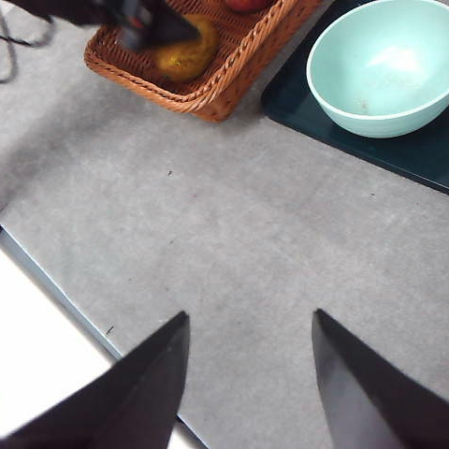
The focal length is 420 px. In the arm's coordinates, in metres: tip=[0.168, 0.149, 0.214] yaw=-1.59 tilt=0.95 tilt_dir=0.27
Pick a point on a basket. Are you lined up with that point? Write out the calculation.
Basket: at (253, 37)
Spot straight below the gripper: (353, 405)
Gap right in the picture ≈ -0.044 m
Gap up in the picture ≈ 0.295 m
Picture right, in the arm's axes = (cos(yaw), sin(yaw)) = (cos(-1.59), sin(-1.59)) = (-0.019, -1.000)
Picture up, in the arm's axes = (-sin(yaw), cos(yaw)) = (1.000, -0.019)
Move = gap right × picture right + gap up × picture up = -0.044 × (-0.019, -1.000) + 0.295 × (1.000, -0.019) = (0.296, 0.038) m
New position = tip + move = (0.168, 0.149) + (0.296, 0.038) = (0.464, 0.187) m
Length of the move = √(0.296² + 0.038²) = 0.298 m
Lined up (within 0.02 m)? 0.298 ≥ 0.02, so no
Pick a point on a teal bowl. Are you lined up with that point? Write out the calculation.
Teal bowl: at (389, 65)
Spot straight below the gripper: (353, 405)
Gap right in the picture ≈ 0.065 m
Gap up in the picture ≈ 0.272 m
Picture right, in the arm's axes = (cos(yaw), sin(yaw)) = (cos(-1.59), sin(-1.59)) = (-0.019, -1.000)
Picture up, in the arm's axes = (-sin(yaw), cos(yaw)) = (1.000, -0.019)
Move = gap right × picture right + gap up × picture up = 0.065 × (-0.019, -1.000) + 0.272 × (1.000, -0.019) = (0.271, -0.070) m
New position = tip + move = (0.168, 0.149) + (0.271, -0.070) = (0.439, 0.079) m
Length of the move = √(0.271² + (-0.070)²) = 0.280 m
Lined up (within 0.02 m)? 0.280 ≥ 0.02, so no
